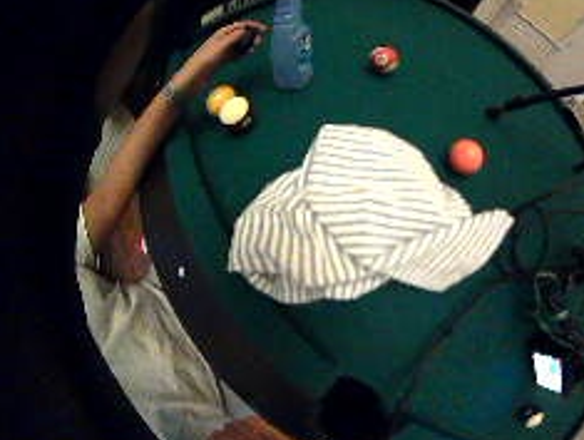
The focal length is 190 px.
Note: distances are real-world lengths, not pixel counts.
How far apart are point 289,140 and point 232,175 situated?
10.7 cm

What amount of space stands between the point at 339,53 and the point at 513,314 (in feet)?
2.105

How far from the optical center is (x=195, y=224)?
28.2 cm

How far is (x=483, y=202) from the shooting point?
0.643ft

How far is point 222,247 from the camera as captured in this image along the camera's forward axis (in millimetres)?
257

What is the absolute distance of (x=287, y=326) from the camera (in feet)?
0.720

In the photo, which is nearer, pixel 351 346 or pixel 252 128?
pixel 351 346

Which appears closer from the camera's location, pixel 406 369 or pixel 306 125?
pixel 406 369

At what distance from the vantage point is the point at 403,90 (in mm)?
272

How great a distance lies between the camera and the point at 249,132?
1.054ft

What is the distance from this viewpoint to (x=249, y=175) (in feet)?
0.988

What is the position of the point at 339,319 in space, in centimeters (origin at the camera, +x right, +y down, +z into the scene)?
(5.6, 13.5, 23.0)

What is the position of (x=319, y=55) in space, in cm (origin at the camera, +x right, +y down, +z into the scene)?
(2.8, -36.4, 33.4)

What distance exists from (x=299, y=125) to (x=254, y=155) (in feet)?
0.287

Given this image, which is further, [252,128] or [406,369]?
[252,128]

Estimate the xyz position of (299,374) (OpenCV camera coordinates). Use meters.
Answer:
(-0.007, 0.197, 0.203)

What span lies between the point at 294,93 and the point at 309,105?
0.048 m

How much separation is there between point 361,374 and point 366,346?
0.046 m

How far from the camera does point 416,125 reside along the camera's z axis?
25.1 cm

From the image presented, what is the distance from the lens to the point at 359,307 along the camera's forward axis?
22.6 centimetres

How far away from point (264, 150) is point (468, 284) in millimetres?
387
